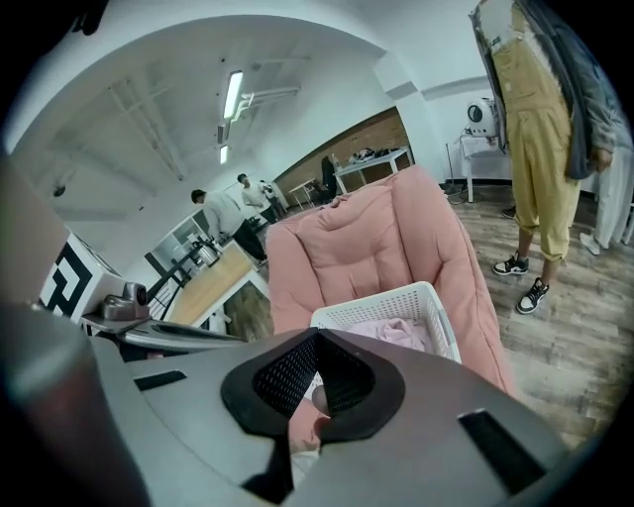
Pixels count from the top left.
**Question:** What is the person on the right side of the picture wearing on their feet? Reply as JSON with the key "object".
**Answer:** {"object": "sneakers"}

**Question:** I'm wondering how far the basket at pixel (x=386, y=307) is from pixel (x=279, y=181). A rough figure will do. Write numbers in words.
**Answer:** Five hundred fifty-one centimetres

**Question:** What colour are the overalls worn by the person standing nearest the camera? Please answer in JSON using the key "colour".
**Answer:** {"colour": "yellow"}

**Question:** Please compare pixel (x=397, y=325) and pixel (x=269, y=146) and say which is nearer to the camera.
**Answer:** Pixel (x=397, y=325)

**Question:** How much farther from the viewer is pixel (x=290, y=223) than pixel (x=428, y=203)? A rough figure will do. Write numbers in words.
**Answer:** Twenty-three centimetres

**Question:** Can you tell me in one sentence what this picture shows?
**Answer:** A wide-angle view of a bright workshop-like room with a pink cushioned chair holding a white basket of fabric, several people standing around, and grey robot or gripper parts in the foreground.

